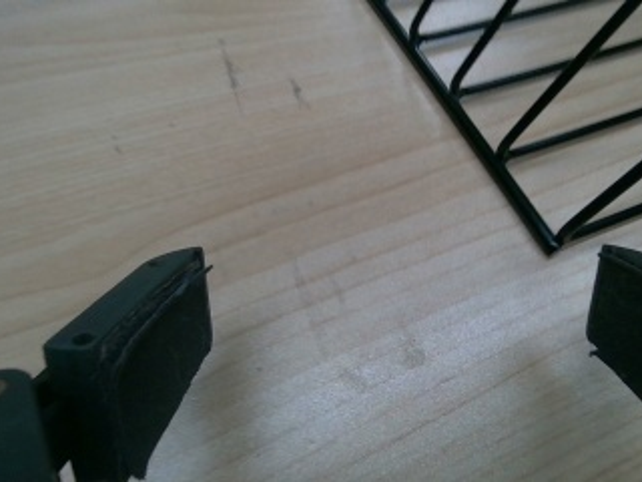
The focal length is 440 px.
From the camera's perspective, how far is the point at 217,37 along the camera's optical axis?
17.7 centimetres

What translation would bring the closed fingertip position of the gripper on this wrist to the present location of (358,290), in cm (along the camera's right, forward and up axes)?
(-0.7, 1.0, -0.6)

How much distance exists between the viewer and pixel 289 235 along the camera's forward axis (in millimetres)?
133

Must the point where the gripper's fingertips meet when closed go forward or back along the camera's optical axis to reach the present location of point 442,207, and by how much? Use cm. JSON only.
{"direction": "forward", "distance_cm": 2.1}

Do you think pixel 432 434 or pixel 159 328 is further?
pixel 432 434

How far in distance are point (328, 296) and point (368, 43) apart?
0.107 meters

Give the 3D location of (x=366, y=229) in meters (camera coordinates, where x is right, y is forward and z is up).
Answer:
(0.014, 0.132, 0.003)

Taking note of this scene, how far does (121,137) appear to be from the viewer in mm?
154

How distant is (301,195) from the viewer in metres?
0.139

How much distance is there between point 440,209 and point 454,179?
13 millimetres

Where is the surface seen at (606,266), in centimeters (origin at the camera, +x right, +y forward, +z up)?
(5.7, 8.3, -0.5)

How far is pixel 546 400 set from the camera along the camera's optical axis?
10.5cm

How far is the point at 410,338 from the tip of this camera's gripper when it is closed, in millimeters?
20

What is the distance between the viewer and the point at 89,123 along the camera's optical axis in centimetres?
15.8

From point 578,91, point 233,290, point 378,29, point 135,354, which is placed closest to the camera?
point 135,354

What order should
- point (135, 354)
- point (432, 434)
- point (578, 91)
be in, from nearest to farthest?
point (135, 354) < point (432, 434) < point (578, 91)

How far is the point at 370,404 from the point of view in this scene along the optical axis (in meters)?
0.108

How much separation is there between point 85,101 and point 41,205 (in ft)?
0.145

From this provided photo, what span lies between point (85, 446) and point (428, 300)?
0.281 feet

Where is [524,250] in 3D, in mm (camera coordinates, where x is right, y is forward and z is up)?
(61, 125, -3)

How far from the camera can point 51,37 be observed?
0.593 ft

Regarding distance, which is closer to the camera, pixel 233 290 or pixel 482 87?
pixel 233 290

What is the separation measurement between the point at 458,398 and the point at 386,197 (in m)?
0.063

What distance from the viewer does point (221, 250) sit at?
0.132m

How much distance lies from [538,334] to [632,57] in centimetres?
12.6

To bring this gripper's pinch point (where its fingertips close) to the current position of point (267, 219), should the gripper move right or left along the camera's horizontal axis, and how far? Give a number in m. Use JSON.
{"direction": "left", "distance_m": 0.034}

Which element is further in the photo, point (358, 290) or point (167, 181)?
point (167, 181)
